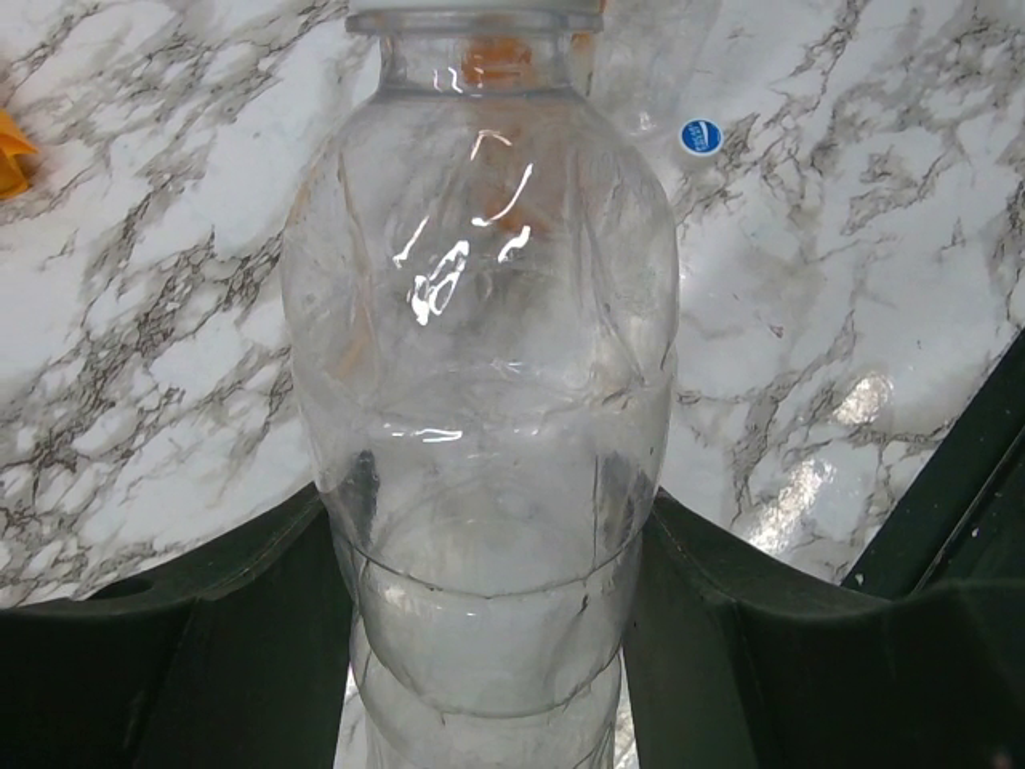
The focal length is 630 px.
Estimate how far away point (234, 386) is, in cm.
37.0
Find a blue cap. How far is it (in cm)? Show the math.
Location: (699, 135)
Endpoints: (681, 137), (723, 137)
Apparent size = 723 - 681 = 42 px
True size ≈ 2.6 cm
Depth = focal length · true size / apparent size = 630 · 2.6 / 42 = 39.0 cm
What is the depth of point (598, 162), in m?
0.40
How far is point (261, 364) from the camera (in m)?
0.37
